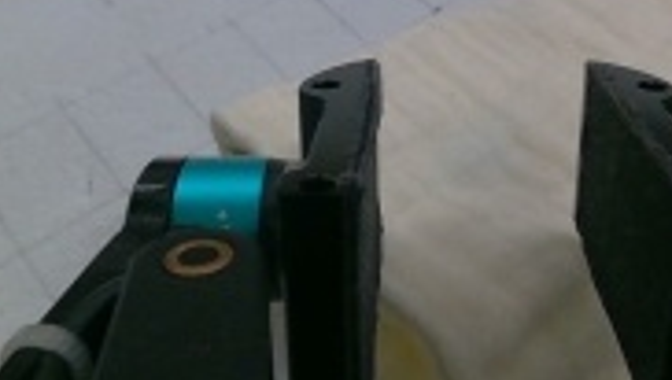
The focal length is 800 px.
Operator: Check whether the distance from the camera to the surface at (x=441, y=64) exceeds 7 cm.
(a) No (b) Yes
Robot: b
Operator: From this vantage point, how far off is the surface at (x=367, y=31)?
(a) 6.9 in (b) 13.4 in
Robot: a
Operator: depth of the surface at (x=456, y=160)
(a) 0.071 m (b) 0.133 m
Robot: b
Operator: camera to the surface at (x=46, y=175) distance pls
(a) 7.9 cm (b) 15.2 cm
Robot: b
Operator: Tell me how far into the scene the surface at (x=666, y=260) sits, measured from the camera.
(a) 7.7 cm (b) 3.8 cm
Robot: a
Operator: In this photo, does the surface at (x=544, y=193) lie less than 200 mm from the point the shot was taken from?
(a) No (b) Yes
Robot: b
